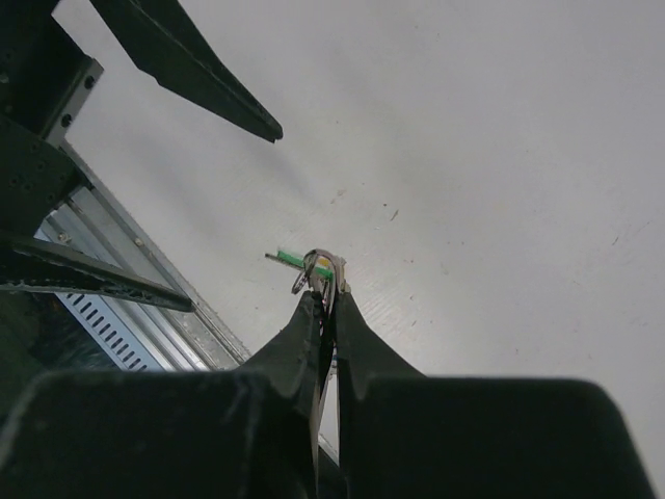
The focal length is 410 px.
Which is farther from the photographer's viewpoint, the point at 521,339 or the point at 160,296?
the point at 521,339

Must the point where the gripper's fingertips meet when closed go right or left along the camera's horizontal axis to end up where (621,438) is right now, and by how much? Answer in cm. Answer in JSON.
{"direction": "right", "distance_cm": 2.4}

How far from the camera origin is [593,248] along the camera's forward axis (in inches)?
18.69

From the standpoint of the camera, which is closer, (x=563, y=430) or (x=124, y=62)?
(x=563, y=430)

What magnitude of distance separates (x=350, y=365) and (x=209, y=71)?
0.424 ft

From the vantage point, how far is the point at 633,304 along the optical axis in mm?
476

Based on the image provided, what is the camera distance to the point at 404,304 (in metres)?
0.471

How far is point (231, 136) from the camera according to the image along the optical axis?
467 mm

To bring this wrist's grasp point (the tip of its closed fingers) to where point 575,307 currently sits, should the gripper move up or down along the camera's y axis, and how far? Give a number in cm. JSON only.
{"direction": "down", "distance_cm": 4.7}

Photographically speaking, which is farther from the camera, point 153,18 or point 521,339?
point 521,339

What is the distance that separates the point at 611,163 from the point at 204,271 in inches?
19.53

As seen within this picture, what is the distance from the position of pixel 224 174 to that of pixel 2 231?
34.4cm

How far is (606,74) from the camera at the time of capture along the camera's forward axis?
473mm

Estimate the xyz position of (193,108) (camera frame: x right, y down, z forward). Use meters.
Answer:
(-0.163, -0.167, 0.466)

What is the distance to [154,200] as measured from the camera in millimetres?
466

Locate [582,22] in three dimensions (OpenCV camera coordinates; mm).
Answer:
(293, -272, 472)

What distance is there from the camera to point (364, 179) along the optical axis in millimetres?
469

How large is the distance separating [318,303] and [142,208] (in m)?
0.407

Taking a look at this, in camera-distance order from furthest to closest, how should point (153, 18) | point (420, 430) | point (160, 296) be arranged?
point (160, 296) > point (153, 18) > point (420, 430)

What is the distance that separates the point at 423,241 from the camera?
0.471 meters

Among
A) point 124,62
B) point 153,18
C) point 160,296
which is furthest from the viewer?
point 124,62

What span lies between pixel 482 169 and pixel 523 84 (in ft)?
0.368

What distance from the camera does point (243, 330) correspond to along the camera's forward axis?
46.8cm

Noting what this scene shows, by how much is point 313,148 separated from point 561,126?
29.4 centimetres

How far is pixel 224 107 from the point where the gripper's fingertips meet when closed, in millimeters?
97

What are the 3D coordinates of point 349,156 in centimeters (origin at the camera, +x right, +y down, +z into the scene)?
(1.8, -11.1, 46.9)

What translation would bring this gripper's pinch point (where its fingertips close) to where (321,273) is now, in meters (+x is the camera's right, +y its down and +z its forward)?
(-0.003, -0.010, 0.001)
